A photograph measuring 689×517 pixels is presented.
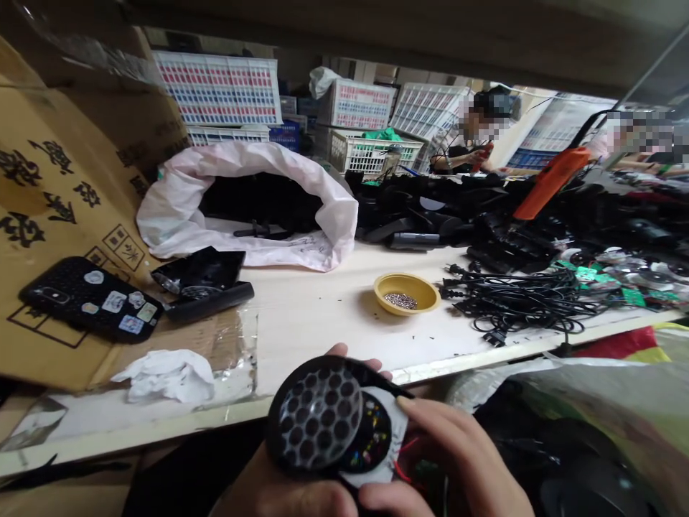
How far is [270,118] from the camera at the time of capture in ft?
4.95

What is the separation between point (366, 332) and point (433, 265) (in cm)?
28.4

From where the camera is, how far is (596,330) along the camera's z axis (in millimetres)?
420

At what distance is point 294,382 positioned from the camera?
147mm

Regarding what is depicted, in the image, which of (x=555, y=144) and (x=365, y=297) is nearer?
(x=365, y=297)

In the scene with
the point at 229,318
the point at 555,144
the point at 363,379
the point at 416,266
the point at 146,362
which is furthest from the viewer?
the point at 555,144

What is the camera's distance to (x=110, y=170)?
12.41 inches

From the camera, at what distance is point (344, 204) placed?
0.42 m

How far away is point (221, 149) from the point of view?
33.2 cm

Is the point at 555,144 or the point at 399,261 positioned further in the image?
the point at 555,144

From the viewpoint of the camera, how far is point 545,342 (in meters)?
0.39

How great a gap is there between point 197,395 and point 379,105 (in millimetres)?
2749

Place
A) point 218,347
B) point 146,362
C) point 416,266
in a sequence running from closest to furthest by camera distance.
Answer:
point 146,362 → point 218,347 → point 416,266

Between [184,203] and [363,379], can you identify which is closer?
[363,379]

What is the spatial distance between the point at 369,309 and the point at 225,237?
361mm

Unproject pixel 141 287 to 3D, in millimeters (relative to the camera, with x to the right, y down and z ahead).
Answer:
(-327, 61, 351)

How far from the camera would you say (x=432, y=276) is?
0.49 m

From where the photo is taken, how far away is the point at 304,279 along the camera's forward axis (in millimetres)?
439

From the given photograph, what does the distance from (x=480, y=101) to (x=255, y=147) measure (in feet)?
4.58

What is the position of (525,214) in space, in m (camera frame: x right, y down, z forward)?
(0.355, -0.116, 0.462)

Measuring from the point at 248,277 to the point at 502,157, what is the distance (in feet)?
9.25

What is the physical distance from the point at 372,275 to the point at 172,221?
0.39 meters

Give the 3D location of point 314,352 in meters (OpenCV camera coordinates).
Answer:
(-0.042, 0.173, 0.316)
